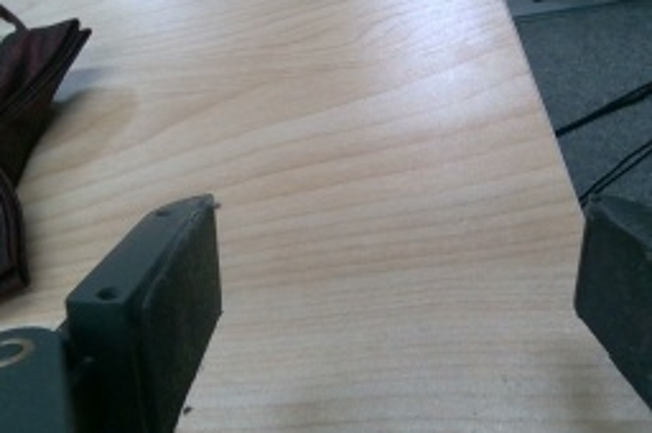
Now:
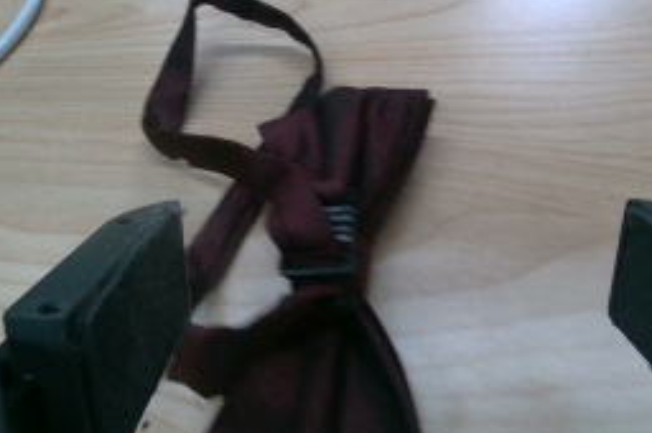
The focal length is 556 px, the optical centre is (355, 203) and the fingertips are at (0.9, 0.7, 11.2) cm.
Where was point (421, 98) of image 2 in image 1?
[76, 27]
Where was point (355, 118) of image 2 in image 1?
[15, 49]
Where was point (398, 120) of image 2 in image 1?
[55, 46]
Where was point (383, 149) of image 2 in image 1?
[40, 64]
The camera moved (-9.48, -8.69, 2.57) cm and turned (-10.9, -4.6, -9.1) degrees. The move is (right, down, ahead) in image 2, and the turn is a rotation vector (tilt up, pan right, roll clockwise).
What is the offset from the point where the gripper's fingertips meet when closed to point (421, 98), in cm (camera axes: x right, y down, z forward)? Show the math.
Same point in image 1: (76, 27)
Lens distortion: small
With the camera's turn undone = (76, 27) rotated by (10.9, 4.6, 9.1) degrees = (149, -131)
Parallax in x = 149 - 421 = -272 px
Pixels from centre = 149 - 355 = -206 px
Depth = (focal length * move right - pixels from centre * move ahead) / parallax = (556 * (-9.48) - (-206) * 2.57) / (-272) = (-5270.88 - (-529.42)) / (-272) = -4741.46 / (-272) = 17.4 cm
Right of the camera = (x - centre x) * depth / focal length = (421 - 355) * 17.4 / 556 = 2.1 cm
Down from the camera = (y - centre y) * depth / focal length = (98 - 203) * 17.4 / 556 = -3.3 cm
Offset = (right, down, depth) - fingertips = (2.1, -3.3, 17.4) - (0.9, 0.7, 11.2) = (1.2, -4.0, 6.2) cm
Would the fingertips close on that exact spot? no
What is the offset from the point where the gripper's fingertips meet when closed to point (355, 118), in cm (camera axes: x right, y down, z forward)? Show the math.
Same point in image 1: (15, 49)
Lens distortion: small
With the camera's turn undone = (15, 49) rotated by (10.9, 4.6, 9.1) degrees = (86, -115)
Parallax in x = 86 - 355 = -269 px
Pixels from centre = 86 - 355 = -269 px
Depth = (focal length * move right - pixels from centre * move ahead) / parallax = (556 * (-9.48) - (-269) * 2.57) / (-269) = (-5270.88 - (-691.33)) / (-269) = -4579.55 / (-269) = 17.0 cm
Right of the camera = (x - centre x) * depth / focal length = (355 - 355) * 17.0 / 556 = 0.0 cm
Down from the camera = (y - centre y) * depth / focal length = (118 - 203) * 17.0 / 556 = -2.6 cm
Offset = (right, down, depth) - fingertips = (0.0, -2.6, 17.0) - (0.9, 0.7, 11.2) = (-0.9, -3.3, 5.8) cm
Would the fingertips close on that exact spot? no
